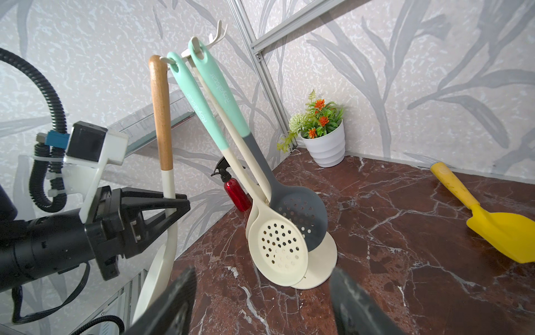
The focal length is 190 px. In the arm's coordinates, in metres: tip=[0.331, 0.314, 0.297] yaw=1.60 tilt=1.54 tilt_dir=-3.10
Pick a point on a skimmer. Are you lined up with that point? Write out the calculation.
Skimmer: at (162, 115)
Going straight down, the gripper lands: below the picture
Error right in the picture ~ -0.090 m
Error up in the picture ~ 0.162 m
Picture right, in the arm's axes = (cos(yaw), sin(yaw)) = (cos(1.60), sin(1.60)) = (-0.029, 1.000)
Picture up, in the arm's axes = (-sin(yaw), cos(yaw)) = (-1.000, -0.029)
Move = error right * picture right + error up * picture up = -0.090 * (-0.029, 1.000) + 0.162 * (-1.000, -0.029) = (-0.159, -0.095) m
New position = tip + move = (0.331, 0.314) + (-0.159, -0.095) = (0.172, 0.219) m
Length of the move = sqrt((-0.159)**2 + (-0.095)**2) = 0.185 m
Lined up (within 0.02 m)? 0.185 >= 0.02, so no
